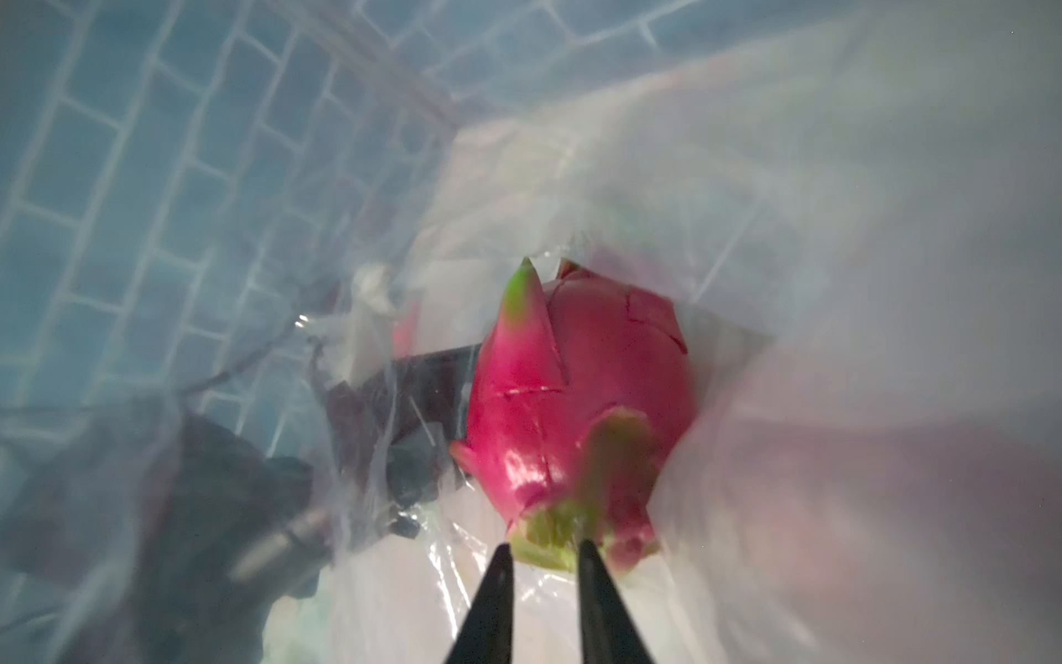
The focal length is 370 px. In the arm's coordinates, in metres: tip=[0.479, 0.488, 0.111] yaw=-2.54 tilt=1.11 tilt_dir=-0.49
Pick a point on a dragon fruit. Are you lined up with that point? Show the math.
Dragon fruit: pixel (543, 471)
Spot straight below the gripper: (570, 556)
Offset right in the image: about -0.004 m
Offset up in the image: about 0.021 m
Image right, in the arm's axes = (cos(yaw), sin(yaw)) = (cos(-2.54), sin(-2.54)) = (-0.824, -0.566)
Image up, in the arm's axes = (-sin(yaw), cos(yaw)) = (0.566, -0.824)
Move = offset right * image right + offset up * image up = -0.004 * (-0.824, -0.566) + 0.021 * (0.566, -0.824) = (0.015, -0.015) m
Target = tip + move = (0.479, 0.488) + (0.015, -0.015) = (0.494, 0.473) m
Distance to move = sqrt(0.015^2 + (-0.015)^2) = 0.021 m
Lined up (within 0.02 m)? 0.021 >= 0.02, so no
